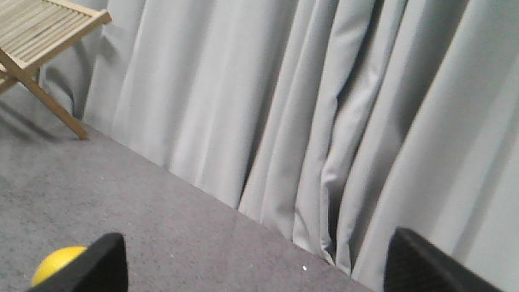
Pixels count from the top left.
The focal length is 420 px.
Q1. For alignment with the lemon, what lateral step should the arm take? Use a full sentence.
A1. Laterally, the lemon lies away from the gripper tips by 0.182 meters to the left.

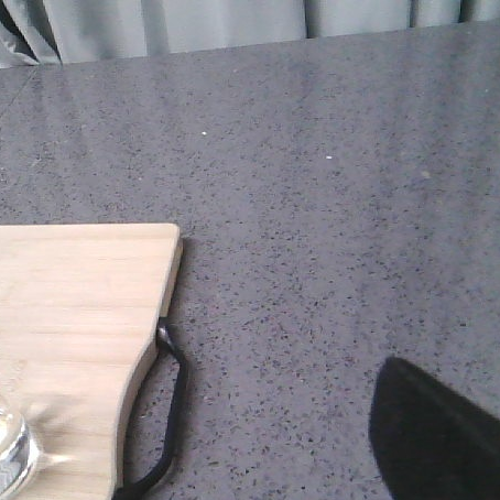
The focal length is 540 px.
Q2. For alignment with the black strap handle, what lateral step should the arm take? Use a full sentence.
A2. Laterally, the black strap handle lies away from the gripper tips by 0.026 meters to the left.

